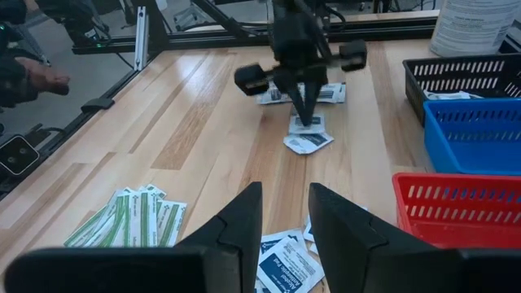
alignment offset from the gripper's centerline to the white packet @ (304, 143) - right: 5 cm; down: 7 cm
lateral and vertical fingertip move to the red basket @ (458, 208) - right: 17 cm; down: 8 cm
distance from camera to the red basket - 23 cm
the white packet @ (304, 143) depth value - 36 cm
